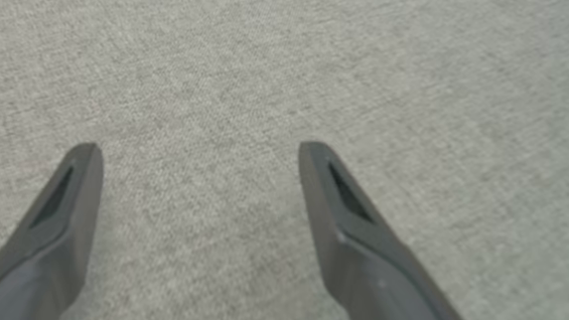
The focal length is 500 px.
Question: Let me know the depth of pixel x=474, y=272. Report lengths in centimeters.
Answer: approximately 12.1 cm

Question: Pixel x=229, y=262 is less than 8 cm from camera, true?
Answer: nope

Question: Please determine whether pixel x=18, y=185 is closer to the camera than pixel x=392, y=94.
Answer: yep

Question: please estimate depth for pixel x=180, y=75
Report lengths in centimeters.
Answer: approximately 13.9 cm

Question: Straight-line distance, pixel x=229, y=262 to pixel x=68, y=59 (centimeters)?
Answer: approximately 7.6 cm

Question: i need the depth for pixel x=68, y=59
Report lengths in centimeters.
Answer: approximately 13.5 cm

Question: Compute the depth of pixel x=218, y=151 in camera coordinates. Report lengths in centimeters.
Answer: approximately 12.5 cm

